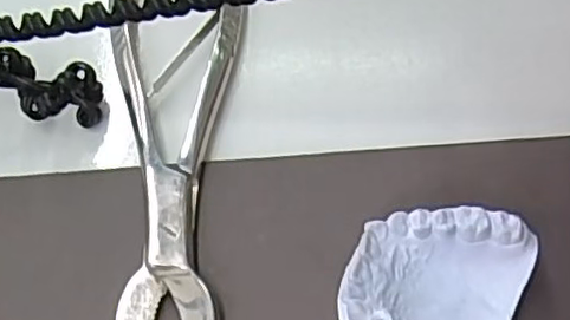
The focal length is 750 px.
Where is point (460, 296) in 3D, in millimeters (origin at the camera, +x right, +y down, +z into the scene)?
(55, 44, 243)

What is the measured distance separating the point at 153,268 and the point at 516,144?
138 mm

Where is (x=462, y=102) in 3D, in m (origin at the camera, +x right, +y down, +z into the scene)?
(0.067, -0.022, 0.291)

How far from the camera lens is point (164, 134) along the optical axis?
0.919 ft

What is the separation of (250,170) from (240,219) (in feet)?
0.065

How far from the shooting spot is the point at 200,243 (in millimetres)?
251

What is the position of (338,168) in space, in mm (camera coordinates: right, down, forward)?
(19, 3, 273)

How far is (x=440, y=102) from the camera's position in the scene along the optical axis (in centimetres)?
29.0

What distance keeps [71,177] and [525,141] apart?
0.541 ft

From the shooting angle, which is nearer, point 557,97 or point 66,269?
point 66,269

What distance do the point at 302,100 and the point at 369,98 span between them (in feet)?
0.085

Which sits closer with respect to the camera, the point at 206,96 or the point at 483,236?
the point at 483,236

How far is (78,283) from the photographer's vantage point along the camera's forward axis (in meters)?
0.245

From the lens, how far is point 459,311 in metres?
0.242

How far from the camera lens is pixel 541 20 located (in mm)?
303

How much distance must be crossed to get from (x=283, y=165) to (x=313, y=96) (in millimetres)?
34

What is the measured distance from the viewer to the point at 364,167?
274 mm

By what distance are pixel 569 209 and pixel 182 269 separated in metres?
0.132

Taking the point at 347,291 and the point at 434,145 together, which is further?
the point at 434,145

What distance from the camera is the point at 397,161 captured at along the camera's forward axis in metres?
0.275

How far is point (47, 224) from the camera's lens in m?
0.255
